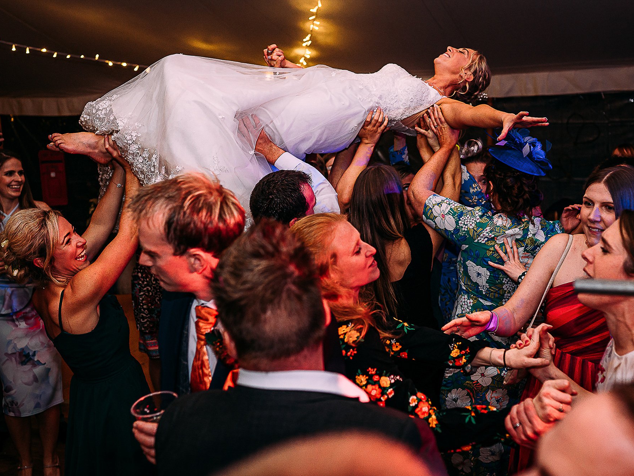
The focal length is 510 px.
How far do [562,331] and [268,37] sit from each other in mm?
3615

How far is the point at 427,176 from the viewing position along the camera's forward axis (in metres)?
2.62

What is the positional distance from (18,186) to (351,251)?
2660 millimetres

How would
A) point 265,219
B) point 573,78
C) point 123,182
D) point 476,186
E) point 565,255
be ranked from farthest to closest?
point 573,78 > point 476,186 > point 123,182 > point 565,255 > point 265,219

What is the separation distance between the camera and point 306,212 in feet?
6.61

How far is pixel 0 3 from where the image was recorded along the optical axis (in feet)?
13.2

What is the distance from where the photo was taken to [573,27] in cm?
378

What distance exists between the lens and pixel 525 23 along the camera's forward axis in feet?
12.3

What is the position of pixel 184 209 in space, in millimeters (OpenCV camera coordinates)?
(-352, -75, 1347)

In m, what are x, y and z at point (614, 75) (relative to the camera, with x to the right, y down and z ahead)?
(2.63, -1.44, 4.50)

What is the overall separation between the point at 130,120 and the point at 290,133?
68 cm

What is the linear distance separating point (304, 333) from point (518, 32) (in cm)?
384

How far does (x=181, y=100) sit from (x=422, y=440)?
1594mm

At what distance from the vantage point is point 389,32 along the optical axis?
13.5ft

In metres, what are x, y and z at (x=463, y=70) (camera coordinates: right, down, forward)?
(0.82, -0.93, 2.83)

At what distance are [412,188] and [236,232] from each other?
143cm

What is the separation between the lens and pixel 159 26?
431cm

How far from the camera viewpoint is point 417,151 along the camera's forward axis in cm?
584

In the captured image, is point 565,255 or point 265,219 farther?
point 565,255

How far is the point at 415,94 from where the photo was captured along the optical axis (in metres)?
2.50

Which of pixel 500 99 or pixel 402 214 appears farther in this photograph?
pixel 500 99

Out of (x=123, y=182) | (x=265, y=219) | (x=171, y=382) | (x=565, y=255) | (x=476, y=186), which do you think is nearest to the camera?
(x=265, y=219)
